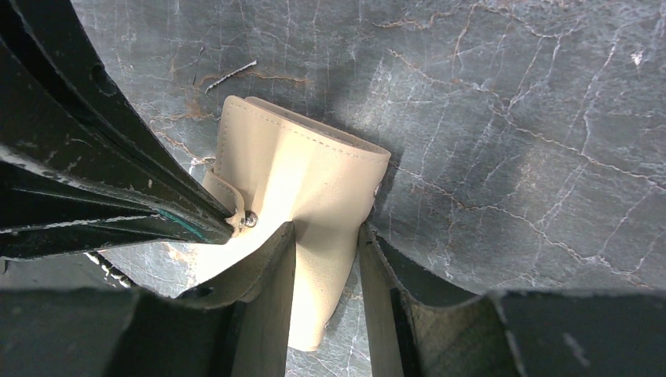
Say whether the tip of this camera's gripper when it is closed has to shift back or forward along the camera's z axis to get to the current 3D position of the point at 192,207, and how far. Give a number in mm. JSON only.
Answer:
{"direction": "back", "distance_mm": 20}

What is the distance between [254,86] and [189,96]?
0.041 metres

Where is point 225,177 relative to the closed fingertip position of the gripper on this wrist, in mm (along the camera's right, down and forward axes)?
(-48, -22, 9)

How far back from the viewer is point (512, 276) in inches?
5.21

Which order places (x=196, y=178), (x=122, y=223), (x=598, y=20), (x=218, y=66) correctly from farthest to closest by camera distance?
(x=196, y=178) → (x=218, y=66) → (x=122, y=223) → (x=598, y=20)

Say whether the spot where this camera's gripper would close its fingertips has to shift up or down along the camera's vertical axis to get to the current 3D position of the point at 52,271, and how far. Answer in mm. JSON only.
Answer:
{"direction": "down", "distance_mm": 49}

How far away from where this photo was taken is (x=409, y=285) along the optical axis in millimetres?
80

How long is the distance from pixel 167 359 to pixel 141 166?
87 millimetres

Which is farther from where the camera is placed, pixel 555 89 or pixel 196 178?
pixel 196 178

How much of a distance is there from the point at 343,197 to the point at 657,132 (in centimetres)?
10.4

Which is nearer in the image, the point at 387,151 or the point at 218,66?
the point at 387,151

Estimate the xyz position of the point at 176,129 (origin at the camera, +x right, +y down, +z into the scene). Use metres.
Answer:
(-0.085, -0.033, 0.185)

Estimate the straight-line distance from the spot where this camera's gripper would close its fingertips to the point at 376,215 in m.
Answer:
0.022

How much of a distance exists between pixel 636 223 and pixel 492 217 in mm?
44

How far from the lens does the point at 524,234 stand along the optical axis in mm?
127

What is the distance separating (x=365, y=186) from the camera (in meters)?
0.134

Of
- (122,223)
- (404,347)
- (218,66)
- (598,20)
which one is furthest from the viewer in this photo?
(218,66)

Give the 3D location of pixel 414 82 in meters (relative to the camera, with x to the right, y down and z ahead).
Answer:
(0.032, -0.042, 0.131)

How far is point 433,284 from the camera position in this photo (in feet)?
0.261

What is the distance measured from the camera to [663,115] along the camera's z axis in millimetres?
104

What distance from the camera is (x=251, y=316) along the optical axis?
6.4 centimetres

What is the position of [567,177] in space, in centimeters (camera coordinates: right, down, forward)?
(8.2, -0.4, 11.7)

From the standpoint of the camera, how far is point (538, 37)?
11.2 cm

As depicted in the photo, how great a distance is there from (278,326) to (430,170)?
83 mm

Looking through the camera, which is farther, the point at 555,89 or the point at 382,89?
the point at 382,89

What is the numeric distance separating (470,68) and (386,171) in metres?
0.050

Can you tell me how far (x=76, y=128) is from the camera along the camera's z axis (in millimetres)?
89
